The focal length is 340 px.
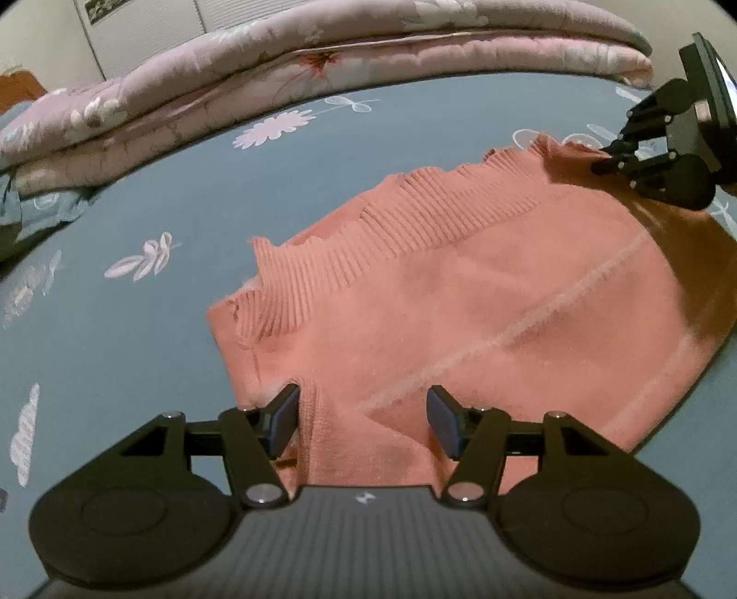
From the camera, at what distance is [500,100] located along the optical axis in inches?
18.47

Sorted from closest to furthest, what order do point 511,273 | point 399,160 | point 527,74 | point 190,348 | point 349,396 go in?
point 349,396, point 511,273, point 190,348, point 399,160, point 527,74

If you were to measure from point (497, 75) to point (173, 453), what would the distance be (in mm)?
776

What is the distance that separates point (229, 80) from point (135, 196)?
0.273m

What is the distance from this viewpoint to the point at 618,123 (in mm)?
403

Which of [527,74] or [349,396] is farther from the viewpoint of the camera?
[527,74]

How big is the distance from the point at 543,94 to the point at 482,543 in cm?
68.5

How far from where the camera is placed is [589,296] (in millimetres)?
203

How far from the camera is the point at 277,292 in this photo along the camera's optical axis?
0.830 feet

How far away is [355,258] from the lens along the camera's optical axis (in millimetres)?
257

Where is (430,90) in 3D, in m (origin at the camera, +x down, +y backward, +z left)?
(-0.400, -0.523, -0.118)

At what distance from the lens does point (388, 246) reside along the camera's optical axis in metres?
0.256

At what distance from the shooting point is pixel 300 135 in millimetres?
472

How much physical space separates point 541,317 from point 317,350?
14.6 cm

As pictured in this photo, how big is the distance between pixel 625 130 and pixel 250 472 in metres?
0.349

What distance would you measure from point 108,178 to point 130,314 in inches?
19.06

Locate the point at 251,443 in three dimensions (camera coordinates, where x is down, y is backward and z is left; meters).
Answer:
(0.033, -0.080, 0.029)

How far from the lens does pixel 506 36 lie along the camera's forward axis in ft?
1.670

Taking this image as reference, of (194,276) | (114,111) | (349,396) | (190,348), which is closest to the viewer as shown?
(349,396)

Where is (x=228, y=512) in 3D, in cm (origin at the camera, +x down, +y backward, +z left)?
(3.6, -5.2, 2.5)

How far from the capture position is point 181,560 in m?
0.038

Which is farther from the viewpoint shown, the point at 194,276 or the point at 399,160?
the point at 399,160

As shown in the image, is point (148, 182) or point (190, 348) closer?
point (190, 348)
